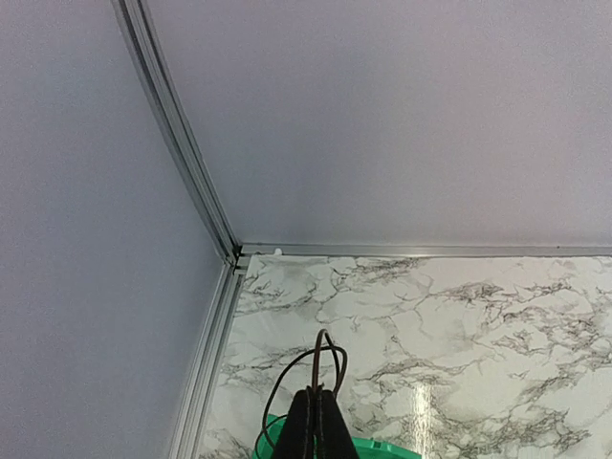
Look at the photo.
> The point at <558, 447> closer than 60 centimetres to the lens?
yep
> The point at <116, 138> vs the point at <195, 315>, which is nearer the lens?
the point at <116, 138>
> The point at <237, 144> from the point at <578, 201>, distance? Roughly is fine. Say it as you would aloud.
fifty-five centimetres
> Measure the point at <116, 138> to the point at <195, 315>, straight line. Roughly is fine. Say it as you would aloud.
thirty-one centimetres
